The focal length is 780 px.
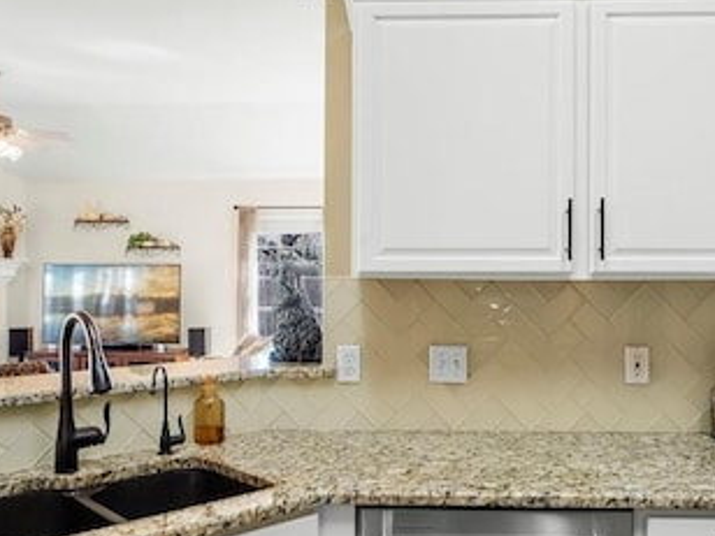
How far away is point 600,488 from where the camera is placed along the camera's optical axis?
1666mm

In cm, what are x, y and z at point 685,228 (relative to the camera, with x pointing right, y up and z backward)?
(82, 9, -200)

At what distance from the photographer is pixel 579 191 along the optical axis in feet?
6.63

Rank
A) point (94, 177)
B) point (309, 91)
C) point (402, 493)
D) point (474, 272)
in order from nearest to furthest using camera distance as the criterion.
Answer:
point (402, 493), point (474, 272), point (309, 91), point (94, 177)

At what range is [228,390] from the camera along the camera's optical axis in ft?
7.48

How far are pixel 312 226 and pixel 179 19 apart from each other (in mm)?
3738

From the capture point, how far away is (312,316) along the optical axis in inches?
97.5

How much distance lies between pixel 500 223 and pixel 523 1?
0.56 meters

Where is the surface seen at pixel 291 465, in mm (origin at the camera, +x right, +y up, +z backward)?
(-163, -485, -1880)

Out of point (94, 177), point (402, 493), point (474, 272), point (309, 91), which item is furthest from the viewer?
point (94, 177)

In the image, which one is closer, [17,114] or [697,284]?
[697,284]

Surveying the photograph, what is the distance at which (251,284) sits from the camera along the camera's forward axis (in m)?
8.71

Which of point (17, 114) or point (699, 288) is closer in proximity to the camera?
point (699, 288)

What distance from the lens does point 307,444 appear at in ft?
7.05

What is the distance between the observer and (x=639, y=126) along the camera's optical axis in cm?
202

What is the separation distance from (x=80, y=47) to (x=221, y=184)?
312 cm

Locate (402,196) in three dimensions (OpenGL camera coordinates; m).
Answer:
(0.12, 0.18, -2.05)

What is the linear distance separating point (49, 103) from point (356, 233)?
20.5ft

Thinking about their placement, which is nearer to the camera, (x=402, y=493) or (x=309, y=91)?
(x=402, y=493)

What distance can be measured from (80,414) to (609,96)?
1554 millimetres

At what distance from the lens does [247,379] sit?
230 cm

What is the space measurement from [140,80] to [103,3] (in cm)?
189

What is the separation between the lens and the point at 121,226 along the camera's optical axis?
345 inches
